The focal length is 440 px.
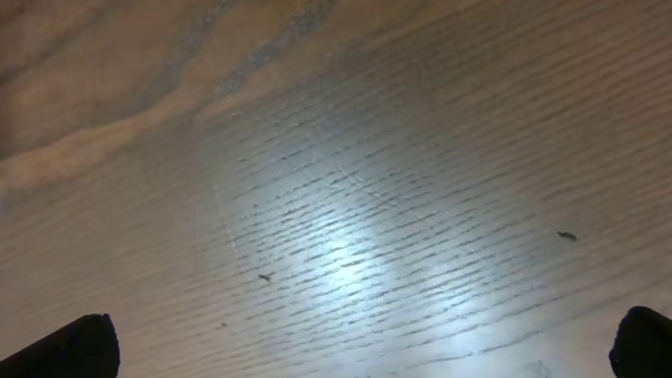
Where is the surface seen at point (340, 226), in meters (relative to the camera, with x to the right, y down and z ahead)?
(0.003, 0.018, 0.205)

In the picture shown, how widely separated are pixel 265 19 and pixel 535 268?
163 millimetres

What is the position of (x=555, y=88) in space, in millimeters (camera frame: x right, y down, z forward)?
(87, -40, 167)

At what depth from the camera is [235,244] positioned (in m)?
0.216

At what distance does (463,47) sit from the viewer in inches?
6.53

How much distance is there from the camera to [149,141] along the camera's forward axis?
19.9 cm

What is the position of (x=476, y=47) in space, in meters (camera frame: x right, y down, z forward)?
(0.054, -0.054, 0.165)

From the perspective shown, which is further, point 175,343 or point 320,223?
point 175,343

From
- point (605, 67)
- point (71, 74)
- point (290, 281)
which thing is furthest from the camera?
point (290, 281)

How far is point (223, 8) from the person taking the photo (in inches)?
6.76

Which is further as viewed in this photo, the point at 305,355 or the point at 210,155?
the point at 305,355

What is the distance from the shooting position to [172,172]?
0.204 meters

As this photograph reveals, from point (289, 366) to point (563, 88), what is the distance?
198mm

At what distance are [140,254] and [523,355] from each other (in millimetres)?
205

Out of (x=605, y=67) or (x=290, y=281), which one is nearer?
(x=605, y=67)

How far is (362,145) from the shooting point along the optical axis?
187mm

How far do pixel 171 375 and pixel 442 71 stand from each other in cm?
22.7

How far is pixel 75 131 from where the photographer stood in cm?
20.1

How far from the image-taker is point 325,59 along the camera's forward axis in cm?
17.5

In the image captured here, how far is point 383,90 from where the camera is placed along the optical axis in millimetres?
177

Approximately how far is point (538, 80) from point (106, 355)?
166 mm

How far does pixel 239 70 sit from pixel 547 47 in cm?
12.2

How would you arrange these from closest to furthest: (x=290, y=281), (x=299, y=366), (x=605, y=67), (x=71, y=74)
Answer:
(x=605, y=67) → (x=71, y=74) → (x=290, y=281) → (x=299, y=366)
